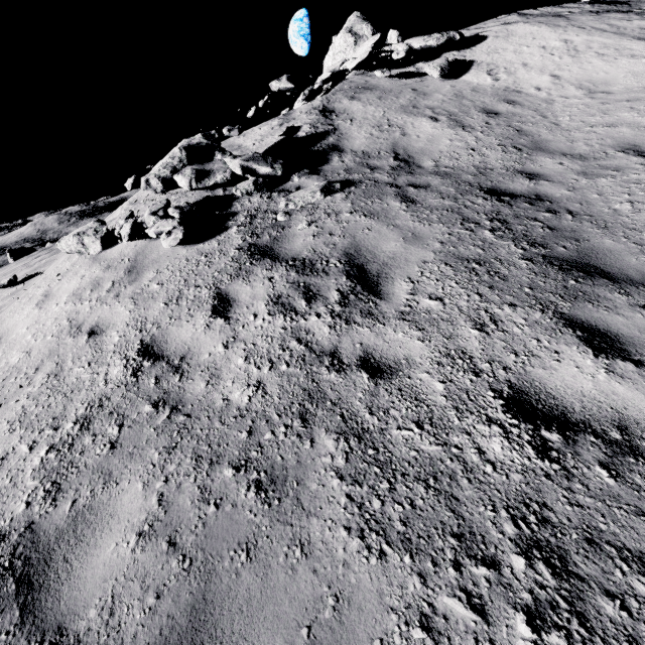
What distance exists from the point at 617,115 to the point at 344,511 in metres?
9.55

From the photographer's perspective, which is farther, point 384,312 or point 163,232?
point 163,232

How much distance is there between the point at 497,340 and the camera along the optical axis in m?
3.09

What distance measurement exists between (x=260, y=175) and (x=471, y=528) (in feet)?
22.9

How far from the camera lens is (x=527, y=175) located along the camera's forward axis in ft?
19.0

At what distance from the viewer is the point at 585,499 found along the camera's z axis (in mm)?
2105

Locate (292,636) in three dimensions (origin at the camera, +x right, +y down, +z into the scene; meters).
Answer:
(-0.17, 1.76, 1.81)

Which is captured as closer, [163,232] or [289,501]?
[289,501]

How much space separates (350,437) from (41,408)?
3.69m

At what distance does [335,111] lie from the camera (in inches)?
360

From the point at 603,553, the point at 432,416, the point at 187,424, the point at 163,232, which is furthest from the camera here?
the point at 163,232

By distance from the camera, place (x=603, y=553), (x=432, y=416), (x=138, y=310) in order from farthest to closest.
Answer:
(x=138, y=310) → (x=432, y=416) → (x=603, y=553)

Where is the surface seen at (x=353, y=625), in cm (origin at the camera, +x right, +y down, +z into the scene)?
(17, 170, 181)

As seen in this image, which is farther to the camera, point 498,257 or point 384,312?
point 498,257

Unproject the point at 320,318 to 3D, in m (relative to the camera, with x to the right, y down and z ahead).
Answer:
(-0.02, -0.04, 3.81)

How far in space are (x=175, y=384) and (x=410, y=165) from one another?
6.14 m

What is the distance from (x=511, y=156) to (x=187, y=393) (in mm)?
7190

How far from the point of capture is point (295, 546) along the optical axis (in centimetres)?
216

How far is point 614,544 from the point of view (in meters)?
1.90

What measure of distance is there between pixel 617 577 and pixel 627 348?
1.89m

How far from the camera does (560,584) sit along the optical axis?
180 cm

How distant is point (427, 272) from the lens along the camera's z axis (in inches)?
156

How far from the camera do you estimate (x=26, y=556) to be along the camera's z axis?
2.45 metres
